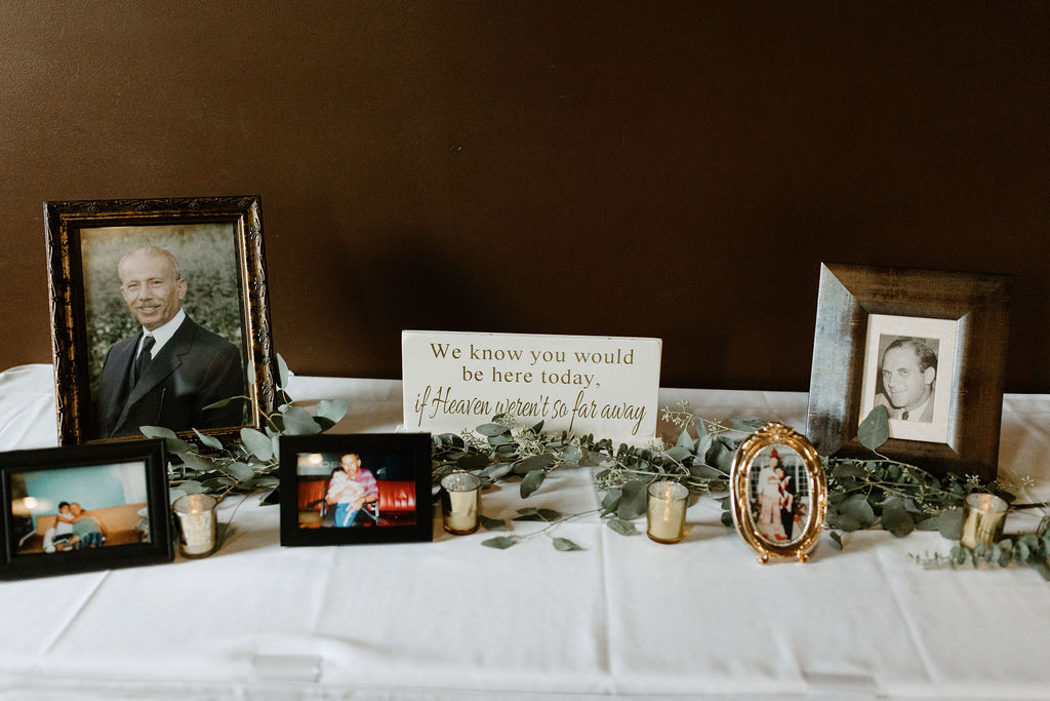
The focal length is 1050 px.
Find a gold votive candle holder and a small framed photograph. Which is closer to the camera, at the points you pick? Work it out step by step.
Gold votive candle holder: pixel (665, 511), depth ~ 110.3 cm
Small framed photograph: pixel (158, 316), depth ~ 125.9 cm
Compare the depths: 110.3 < 125.9
Closer to the camera: gold votive candle holder
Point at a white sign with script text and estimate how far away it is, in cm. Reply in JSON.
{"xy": [531, 382], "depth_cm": 128.1}
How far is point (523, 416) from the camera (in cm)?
129.4
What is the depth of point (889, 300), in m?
1.222
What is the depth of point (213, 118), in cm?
140.7
